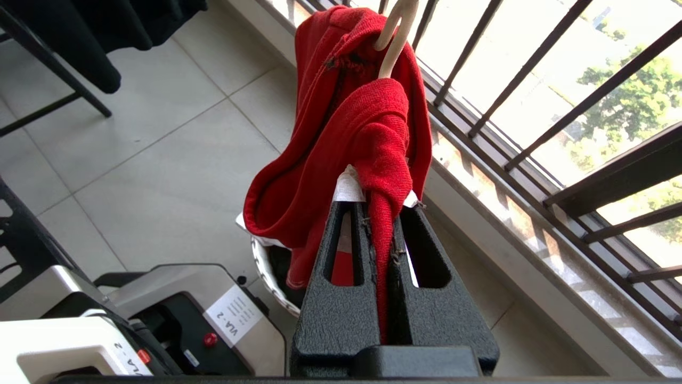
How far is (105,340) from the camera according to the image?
0.461 meters

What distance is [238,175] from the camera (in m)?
1.222

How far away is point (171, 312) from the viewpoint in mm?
818

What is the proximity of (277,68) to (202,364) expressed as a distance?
1080mm

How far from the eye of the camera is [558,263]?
88.3cm

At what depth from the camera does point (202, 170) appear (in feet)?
3.997

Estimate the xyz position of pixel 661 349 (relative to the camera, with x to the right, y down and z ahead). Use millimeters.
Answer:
(800, 389, 858)

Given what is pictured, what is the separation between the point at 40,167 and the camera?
3.875 feet

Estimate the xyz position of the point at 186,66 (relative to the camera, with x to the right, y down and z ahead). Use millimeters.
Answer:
(-615, -503, 1373)

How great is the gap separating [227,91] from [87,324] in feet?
3.478

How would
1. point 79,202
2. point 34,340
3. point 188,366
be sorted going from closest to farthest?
point 34,340 < point 188,366 < point 79,202

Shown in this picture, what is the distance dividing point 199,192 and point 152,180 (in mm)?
171

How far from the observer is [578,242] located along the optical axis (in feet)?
2.771

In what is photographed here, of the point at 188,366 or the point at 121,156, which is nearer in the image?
the point at 188,366

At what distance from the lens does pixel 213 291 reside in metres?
0.835

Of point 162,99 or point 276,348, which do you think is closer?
point 276,348

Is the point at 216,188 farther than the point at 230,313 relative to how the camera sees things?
Yes

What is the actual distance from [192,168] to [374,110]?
3.996ft

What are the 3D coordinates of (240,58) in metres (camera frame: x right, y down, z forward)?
(-0.411, -0.545, 1.403)

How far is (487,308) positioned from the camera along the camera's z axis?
42.63 inches

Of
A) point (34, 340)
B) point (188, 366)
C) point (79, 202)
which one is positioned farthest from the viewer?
point (79, 202)

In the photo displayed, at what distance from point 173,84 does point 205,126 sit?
0.779ft

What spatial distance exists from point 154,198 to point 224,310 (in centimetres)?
56.4
